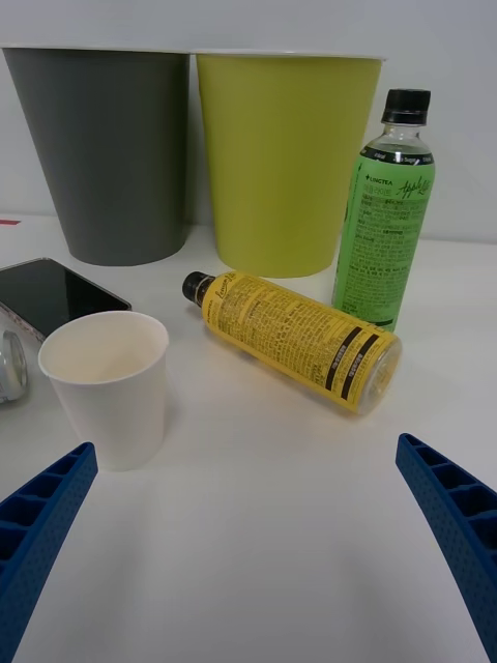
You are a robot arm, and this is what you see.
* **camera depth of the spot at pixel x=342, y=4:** 467 mm.
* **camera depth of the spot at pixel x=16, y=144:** 596 mm.
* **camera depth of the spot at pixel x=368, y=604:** 198 mm.
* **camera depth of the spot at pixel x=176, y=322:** 406 mm.
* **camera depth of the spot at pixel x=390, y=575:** 209 mm.
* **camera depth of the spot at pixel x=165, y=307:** 429 mm.
